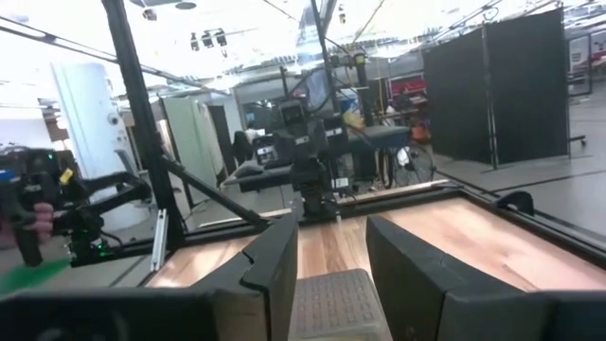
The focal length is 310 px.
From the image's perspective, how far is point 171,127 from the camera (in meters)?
4.108

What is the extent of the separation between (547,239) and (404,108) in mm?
4471

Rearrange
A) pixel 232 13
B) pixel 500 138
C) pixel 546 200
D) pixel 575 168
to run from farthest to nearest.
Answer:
pixel 232 13
pixel 500 138
pixel 575 168
pixel 546 200

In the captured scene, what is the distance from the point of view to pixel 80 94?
337.8cm

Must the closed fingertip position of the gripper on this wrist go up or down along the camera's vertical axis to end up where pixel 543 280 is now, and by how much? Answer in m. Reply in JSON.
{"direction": "down", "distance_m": 0.122}

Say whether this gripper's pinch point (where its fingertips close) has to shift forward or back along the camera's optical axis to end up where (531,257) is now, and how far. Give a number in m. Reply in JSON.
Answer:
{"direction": "forward", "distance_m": 0.339}

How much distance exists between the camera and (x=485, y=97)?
3.767 m

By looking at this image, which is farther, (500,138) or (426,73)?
(426,73)

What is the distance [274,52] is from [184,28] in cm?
127.6

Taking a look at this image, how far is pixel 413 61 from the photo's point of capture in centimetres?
453.2

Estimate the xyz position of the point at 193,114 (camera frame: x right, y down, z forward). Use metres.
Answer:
(-1.521, -0.799, 4.268)

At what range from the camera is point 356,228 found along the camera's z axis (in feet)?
2.240

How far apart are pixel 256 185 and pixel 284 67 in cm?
345.7

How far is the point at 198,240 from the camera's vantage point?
2.596 ft

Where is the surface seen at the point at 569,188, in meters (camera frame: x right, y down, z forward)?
(2.579, 0.167, 2.949)

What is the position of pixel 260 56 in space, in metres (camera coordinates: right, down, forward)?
(-0.607, -1.655, 4.411)

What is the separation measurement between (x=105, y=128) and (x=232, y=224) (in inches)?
135.71

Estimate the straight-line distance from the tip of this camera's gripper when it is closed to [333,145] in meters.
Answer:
0.537

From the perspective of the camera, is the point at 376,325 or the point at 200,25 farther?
the point at 200,25

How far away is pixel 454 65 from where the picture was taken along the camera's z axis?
4.114 m

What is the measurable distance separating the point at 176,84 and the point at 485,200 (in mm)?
4555

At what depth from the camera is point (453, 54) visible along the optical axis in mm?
4103

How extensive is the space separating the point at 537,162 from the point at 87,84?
541.0 cm

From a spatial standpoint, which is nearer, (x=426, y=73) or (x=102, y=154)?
(x=102, y=154)

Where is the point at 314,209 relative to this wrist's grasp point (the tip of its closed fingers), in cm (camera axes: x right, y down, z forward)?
(1.9, 7.8, 67.7)

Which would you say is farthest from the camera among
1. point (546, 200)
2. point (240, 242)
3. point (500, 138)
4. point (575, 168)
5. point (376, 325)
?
point (500, 138)

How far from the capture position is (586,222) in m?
2.288
